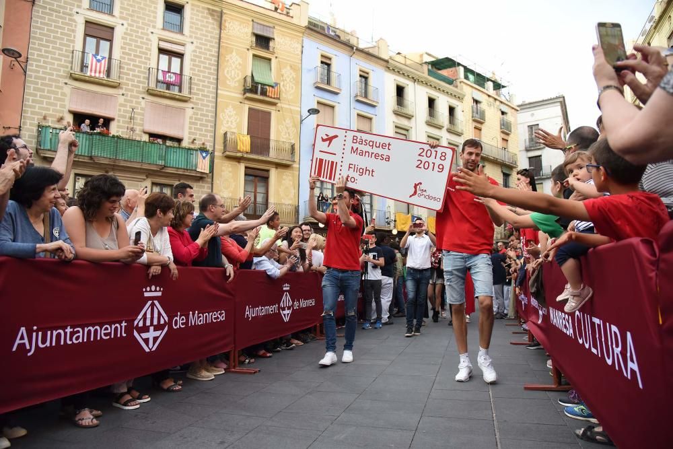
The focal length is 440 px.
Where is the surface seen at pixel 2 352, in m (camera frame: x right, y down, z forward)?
(-2.00, 0.77, 2.63)

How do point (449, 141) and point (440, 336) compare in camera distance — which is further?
point (449, 141)

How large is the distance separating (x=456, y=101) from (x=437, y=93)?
7.02 ft

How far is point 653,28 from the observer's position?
68.2 feet

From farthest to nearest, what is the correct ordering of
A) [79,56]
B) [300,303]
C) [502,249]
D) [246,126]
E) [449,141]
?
1. [449,141]
2. [246,126]
3. [79,56]
4. [502,249]
5. [300,303]

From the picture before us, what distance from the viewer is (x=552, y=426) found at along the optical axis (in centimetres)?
287

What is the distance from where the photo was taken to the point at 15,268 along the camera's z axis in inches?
109

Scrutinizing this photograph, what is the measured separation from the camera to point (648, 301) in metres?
1.50

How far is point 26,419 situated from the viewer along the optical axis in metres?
3.13

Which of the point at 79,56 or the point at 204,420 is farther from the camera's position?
the point at 79,56

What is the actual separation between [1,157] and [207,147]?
18511 mm

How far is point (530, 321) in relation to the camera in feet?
18.9

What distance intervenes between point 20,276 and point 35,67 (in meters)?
19.3

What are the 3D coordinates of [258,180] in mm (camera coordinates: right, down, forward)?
(-4070, -2306, 22859)

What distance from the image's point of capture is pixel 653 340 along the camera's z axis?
1.45 metres

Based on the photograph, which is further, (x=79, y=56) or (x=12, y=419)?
(x=79, y=56)

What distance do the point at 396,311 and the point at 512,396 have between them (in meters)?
8.18

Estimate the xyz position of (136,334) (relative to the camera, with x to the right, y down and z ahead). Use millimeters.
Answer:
(-1645, 902, 3619)

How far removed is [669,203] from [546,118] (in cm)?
4393

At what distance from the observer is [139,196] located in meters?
4.46

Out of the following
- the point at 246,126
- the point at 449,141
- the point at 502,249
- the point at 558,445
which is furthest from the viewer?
the point at 449,141

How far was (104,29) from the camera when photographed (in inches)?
765

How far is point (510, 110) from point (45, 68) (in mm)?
33795
